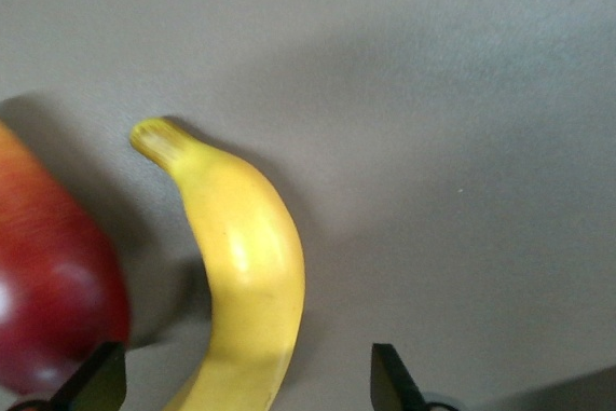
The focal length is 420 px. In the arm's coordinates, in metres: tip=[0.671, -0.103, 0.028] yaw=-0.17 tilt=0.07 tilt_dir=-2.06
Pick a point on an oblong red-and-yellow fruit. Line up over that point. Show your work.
Oblong red-and-yellow fruit: at (12, 266)
Where the gripper would land: (247, 365)
Gap right in the image ≈ -0.076 m
Gap up in the image ≈ 0.047 m
Image right, in the arm's axes = (cos(yaw), sin(yaw)) = (cos(-0.17), sin(-0.17)) = (0.986, -0.169)
Image up, in the arm's axes = (-sin(yaw), cos(yaw)) = (0.169, 0.986)
Move = gap right · image right + gap up · image up = -0.076 · (0.986, -0.169) + 0.047 · (0.169, 0.986) = (-0.067, 0.059) m
Target = tip + move = (0.671, -0.103) + (-0.067, 0.059) = (0.604, -0.044) m
Length of the move = √((-0.067)² + 0.059²) = 0.089 m
Lined up to begin with (within 0.02 m)? 0.089 ≥ 0.02, so no
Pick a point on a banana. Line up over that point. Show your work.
Banana: at (244, 266)
Where the gripper would land: (247, 365)
Gap right in the image ≈ 0.000 m
Gap up in the image ≈ 0.042 m
Image right, in the arm's axes = (cos(yaw), sin(yaw)) = (cos(-0.17), sin(-0.17)) = (0.986, -0.169)
Image up, in the arm's axes = (-sin(yaw), cos(yaw)) = (0.169, 0.986)
Move = gap right · image right + gap up · image up = 0.000 · (0.986, -0.169) + 0.042 · (0.169, 0.986) = (0.007, 0.041) m
Target = tip + move = (0.671, -0.103) + (0.007, 0.041) = (0.678, -0.062) m
Length of the move = √(0.007² + 0.041²) = 0.042 m
Lined up to begin with (within 0.02 m)? 0.042 ≥ 0.02, so no
